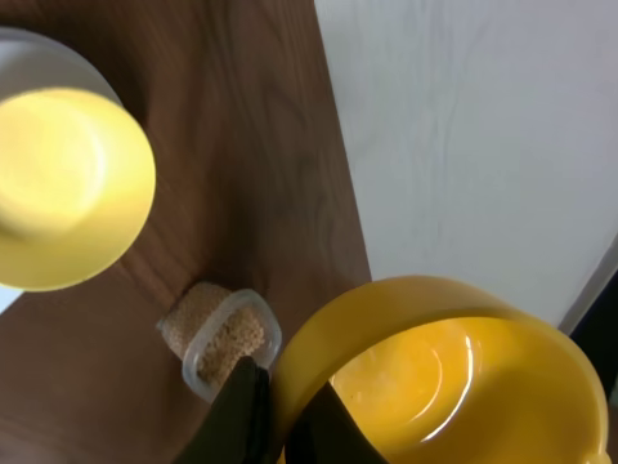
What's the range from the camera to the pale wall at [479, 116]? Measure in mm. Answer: Roughly 473mm from the viewpoint.
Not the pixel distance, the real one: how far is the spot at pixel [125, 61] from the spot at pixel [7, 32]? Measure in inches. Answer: Straight line: 3.6in.
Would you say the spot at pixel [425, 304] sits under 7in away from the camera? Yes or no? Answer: yes
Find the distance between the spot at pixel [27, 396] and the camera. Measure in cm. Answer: Roughly 35.1cm from the viewpoint.
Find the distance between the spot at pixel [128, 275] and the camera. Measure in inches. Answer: Its depth is about 15.5in.
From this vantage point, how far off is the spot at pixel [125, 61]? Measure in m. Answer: The depth is 0.309m.
